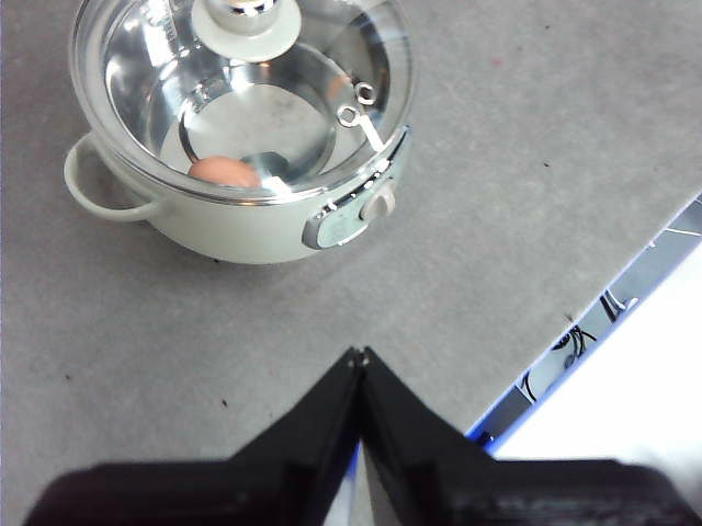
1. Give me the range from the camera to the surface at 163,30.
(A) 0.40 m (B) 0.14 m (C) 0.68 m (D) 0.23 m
(A)
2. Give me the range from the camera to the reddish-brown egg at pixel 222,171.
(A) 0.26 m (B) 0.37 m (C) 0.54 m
(B)
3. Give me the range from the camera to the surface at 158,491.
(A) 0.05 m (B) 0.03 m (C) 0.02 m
(A)
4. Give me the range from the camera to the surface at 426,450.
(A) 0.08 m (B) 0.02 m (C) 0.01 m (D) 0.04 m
(A)
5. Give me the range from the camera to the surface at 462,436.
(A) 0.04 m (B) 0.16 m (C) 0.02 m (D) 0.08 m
(D)
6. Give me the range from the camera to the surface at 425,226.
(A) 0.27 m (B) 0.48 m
(B)
